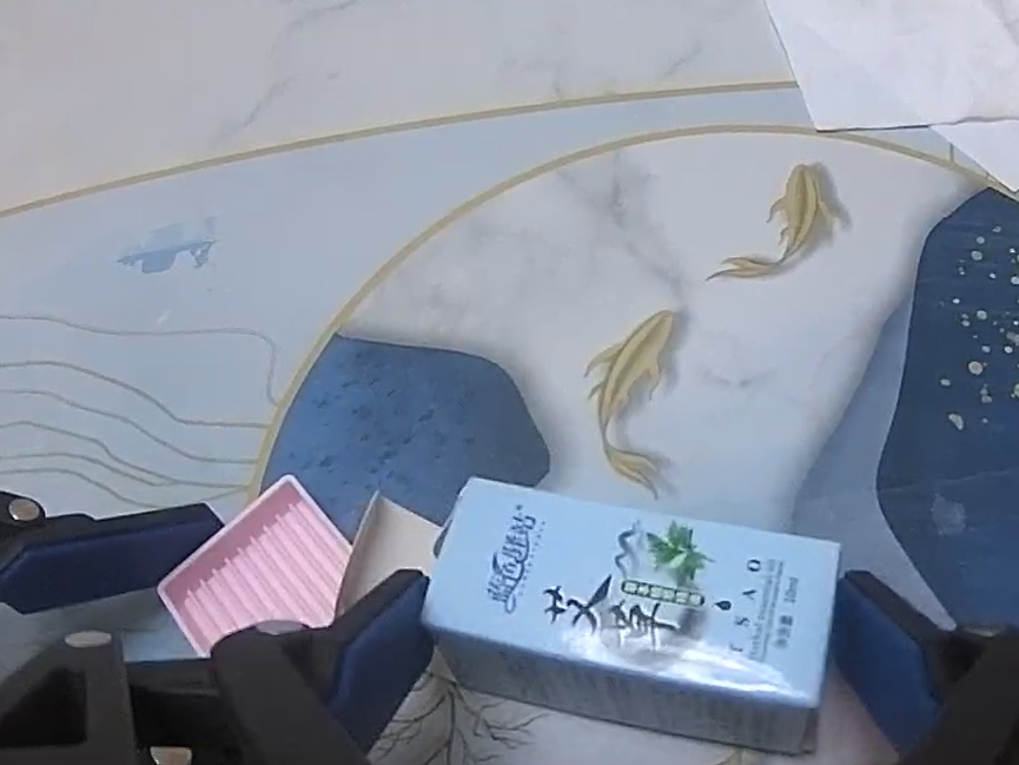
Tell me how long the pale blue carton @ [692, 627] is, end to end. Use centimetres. Around 6.2 centimetres.
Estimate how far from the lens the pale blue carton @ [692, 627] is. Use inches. Around 5.0 inches.
